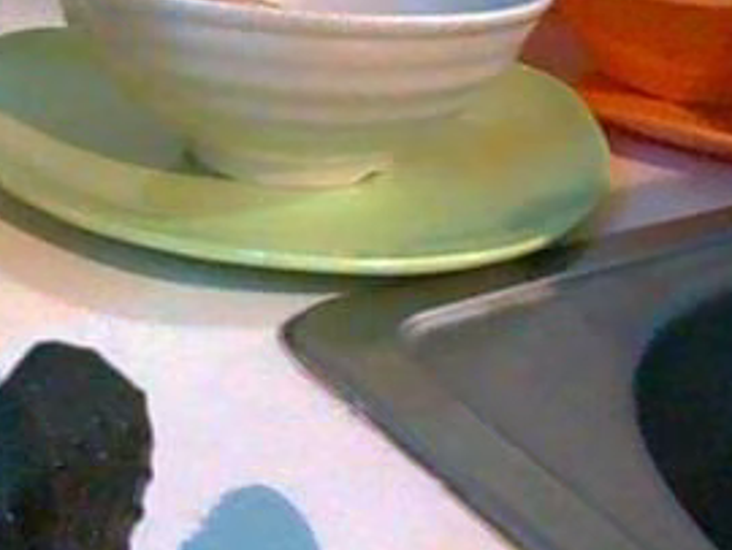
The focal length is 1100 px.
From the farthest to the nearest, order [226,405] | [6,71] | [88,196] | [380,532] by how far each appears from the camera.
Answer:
[6,71] > [88,196] > [226,405] > [380,532]

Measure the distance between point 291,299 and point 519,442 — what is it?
0.078 m

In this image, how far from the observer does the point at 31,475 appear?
0.076 metres

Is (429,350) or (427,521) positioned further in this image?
(429,350)

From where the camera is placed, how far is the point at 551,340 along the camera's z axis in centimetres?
28.1

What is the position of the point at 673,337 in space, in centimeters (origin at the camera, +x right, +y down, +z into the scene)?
(8.7, 1.8, 30.3)

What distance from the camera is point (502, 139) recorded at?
375 millimetres

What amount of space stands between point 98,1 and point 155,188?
0.057 m

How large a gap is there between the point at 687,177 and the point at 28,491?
35.9 centimetres

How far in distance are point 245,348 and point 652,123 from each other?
22.5 centimetres

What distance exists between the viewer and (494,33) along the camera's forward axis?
29.8cm

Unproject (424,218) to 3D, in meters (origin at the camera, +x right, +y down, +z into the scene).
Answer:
(0.017, -0.016, 0.319)

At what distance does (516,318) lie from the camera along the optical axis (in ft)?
0.947

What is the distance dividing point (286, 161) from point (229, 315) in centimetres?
6.1

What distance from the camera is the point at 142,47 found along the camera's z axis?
0.974 feet

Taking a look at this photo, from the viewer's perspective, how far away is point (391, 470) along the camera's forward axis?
0.228 meters

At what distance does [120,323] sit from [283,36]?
83 mm

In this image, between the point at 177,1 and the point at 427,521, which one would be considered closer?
the point at 427,521

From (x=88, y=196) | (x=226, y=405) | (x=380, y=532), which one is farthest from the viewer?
(x=88, y=196)

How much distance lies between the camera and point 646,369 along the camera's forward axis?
285mm

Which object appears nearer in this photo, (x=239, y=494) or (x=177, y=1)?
(x=239, y=494)

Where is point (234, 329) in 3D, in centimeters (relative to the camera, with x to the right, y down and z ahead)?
(-3.3, 1.4, 27.5)

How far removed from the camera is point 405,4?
0.392 m
